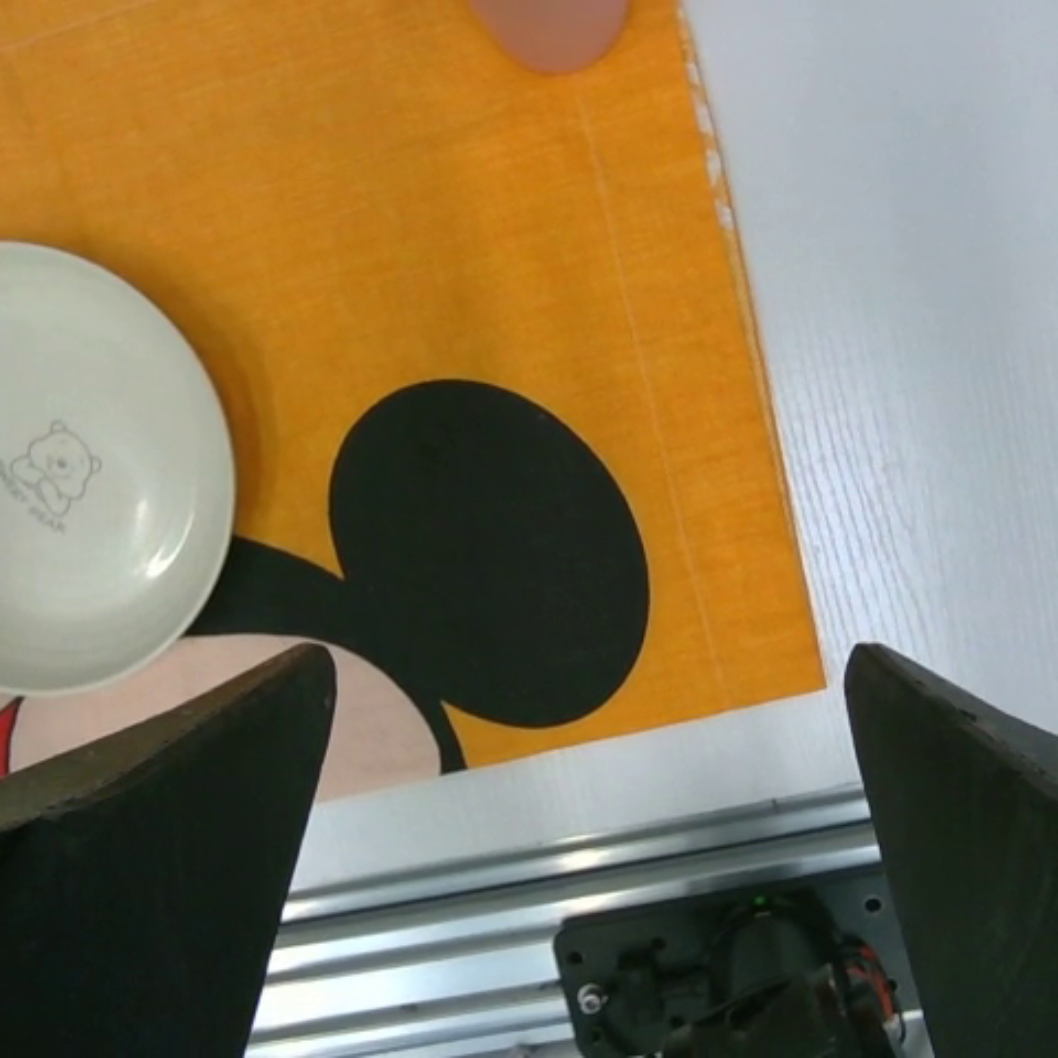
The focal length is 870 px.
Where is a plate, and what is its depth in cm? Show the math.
Pixel: (58, 463)
Edges: (68, 254), (68, 691)
Size in pixels = 691 - 254 = 437 px
True size: about 19.4 cm
Depth = focal length * true size / size in pixels = 870 * 19.4 / 437 = 38.6 cm
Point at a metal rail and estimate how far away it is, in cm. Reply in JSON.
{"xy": [776, 856], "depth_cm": 40.4}
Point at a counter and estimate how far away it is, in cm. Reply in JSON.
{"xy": [962, 331], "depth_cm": 37.0}
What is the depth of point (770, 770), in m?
0.399
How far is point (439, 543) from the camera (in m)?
0.391
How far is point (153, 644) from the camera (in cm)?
38.5
